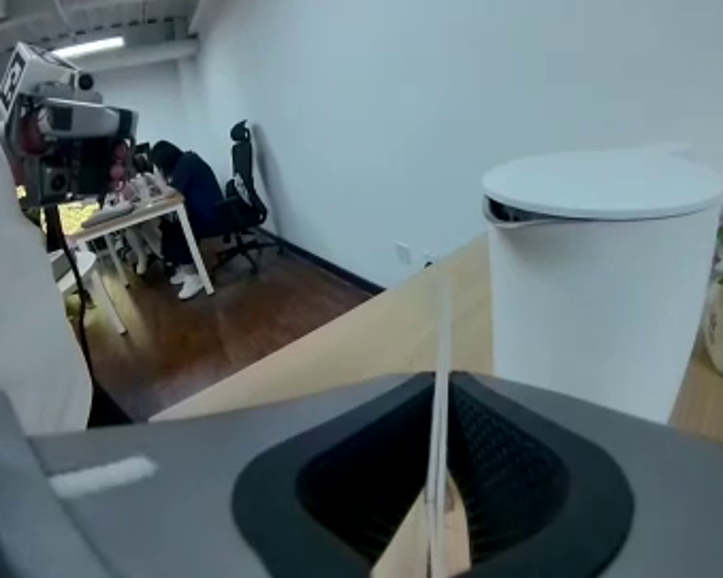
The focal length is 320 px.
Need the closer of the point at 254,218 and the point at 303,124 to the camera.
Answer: the point at 303,124
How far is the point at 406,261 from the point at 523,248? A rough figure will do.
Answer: approx. 1.4 m
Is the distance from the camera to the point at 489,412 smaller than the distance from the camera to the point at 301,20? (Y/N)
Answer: Y
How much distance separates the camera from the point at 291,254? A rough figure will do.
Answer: approx. 3.0 m
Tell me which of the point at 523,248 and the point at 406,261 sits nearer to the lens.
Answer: the point at 523,248
